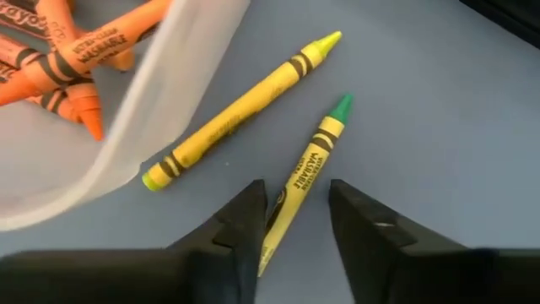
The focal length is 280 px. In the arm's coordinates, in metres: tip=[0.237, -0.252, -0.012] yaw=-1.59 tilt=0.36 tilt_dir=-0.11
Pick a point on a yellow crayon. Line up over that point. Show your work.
Yellow crayon: at (240, 110)
Spot straight below the gripper: (297, 199)
Gap right in the image ≈ -0.022 m
Gap up in the image ≈ 0.034 m
Image right, in the arm's axes = (cos(yaw), sin(yaw)) = (cos(-1.59), sin(-1.59)) = (-0.019, -1.000)
Image up, in the arm's axes = (-sin(yaw), cos(yaw)) = (1.000, -0.019)
Move = gap right * image right + gap up * image up = -0.022 * (-0.019, -1.000) + 0.034 * (1.000, -0.019) = (0.034, 0.021) m
Goal = tip + move = (0.237, -0.252) + (0.034, 0.021) = (0.271, -0.231) m
Length of the move = sqrt(0.034^2 + 0.021^2) = 0.040 m
Lined up to begin with (within 0.02 m)? 0.040 >= 0.02, so no
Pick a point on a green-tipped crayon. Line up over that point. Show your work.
Green-tipped crayon: at (308, 172)
Spot straight below the gripper: (297, 199)
Gap right in the image ≈ 0.003 m
Gap up in the image ≈ 0.011 m
Image right, in the arm's axes = (cos(yaw), sin(yaw)) = (cos(-1.59), sin(-1.59)) = (-0.019, -1.000)
Image up, in the arm's axes = (-sin(yaw), cos(yaw)) = (1.000, -0.019)
Move = gap right * image right + gap up * image up = 0.003 * (-0.019, -1.000) + 0.011 * (1.000, -0.019) = (0.011, -0.003) m
Goal = tip + move = (0.237, -0.252) + (0.011, -0.003) = (0.248, -0.255) m
Length of the move = sqrt(0.011^2 + (-0.003)^2) = 0.011 m
Lined up to begin with (within 0.02 m)? 0.011 < 0.02, so yes
